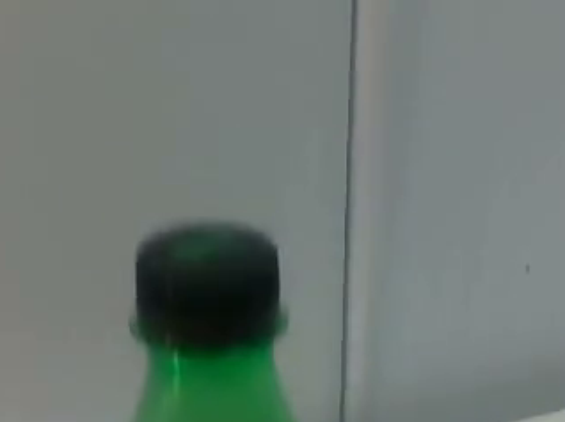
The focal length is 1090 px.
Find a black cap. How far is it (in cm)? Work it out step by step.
Pixel: (208, 277)
Endpoints: (137, 285), (278, 285)
Size in pixels = 278 - 137 = 141 px
Real size ≈ 2.8 cm
Depth = focal length · real size / size in pixels = 1090 · 2.8 / 141 = 21.6 cm
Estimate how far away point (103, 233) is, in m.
0.49
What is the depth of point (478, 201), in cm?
56.1
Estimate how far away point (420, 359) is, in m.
0.59
